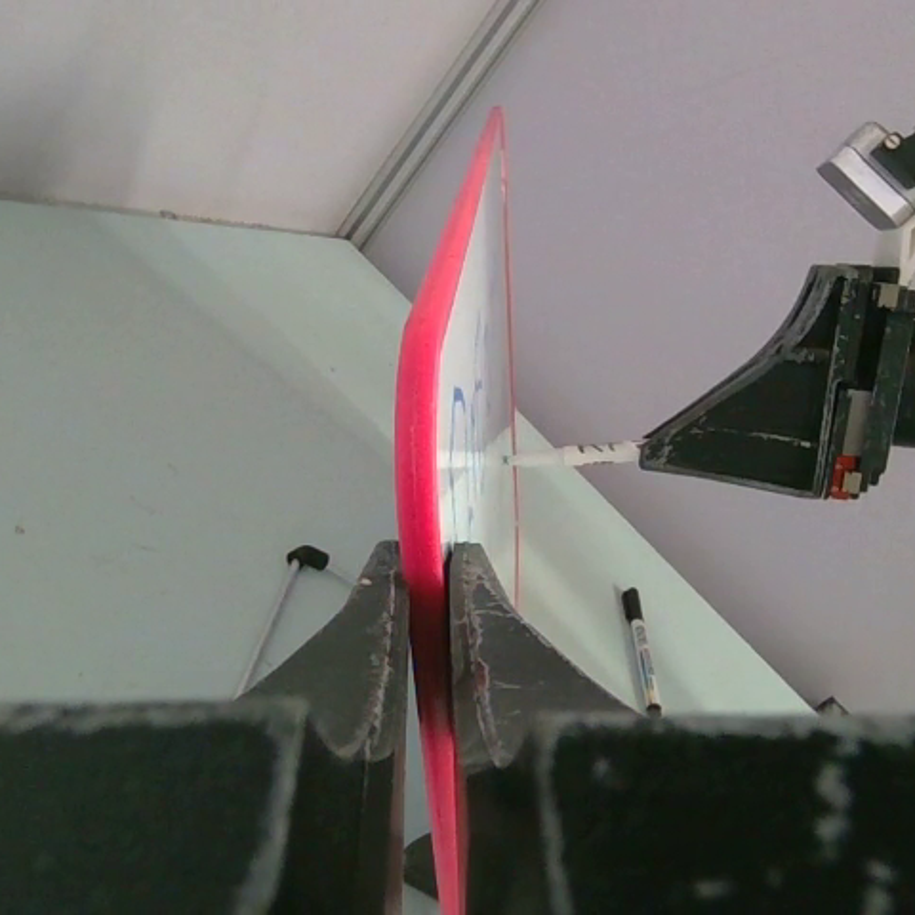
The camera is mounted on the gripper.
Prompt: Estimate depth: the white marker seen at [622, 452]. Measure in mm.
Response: 399

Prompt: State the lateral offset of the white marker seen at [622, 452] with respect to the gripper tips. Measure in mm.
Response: right: 88

